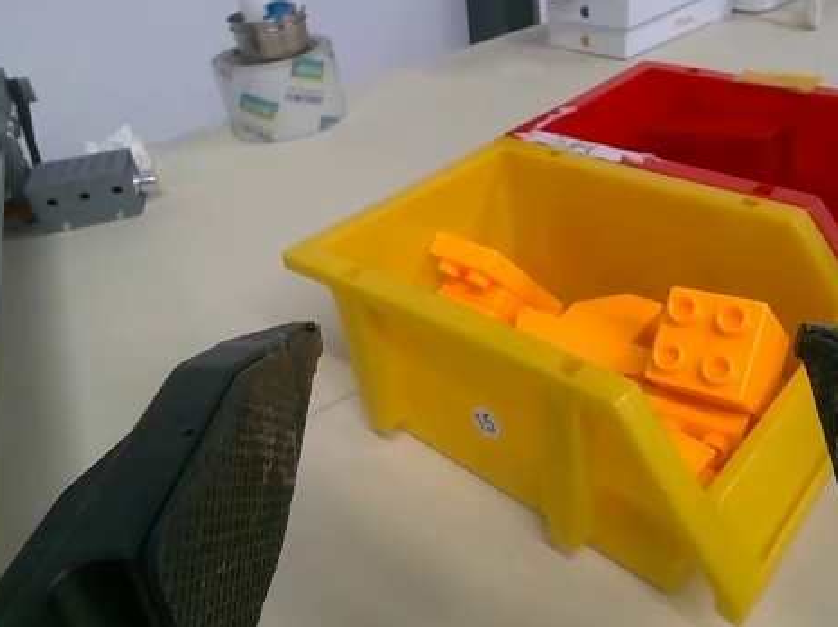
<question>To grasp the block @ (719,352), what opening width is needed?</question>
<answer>4.1 centimetres</answer>
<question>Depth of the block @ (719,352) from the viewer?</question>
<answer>I'd say 21.1 centimetres.</answer>
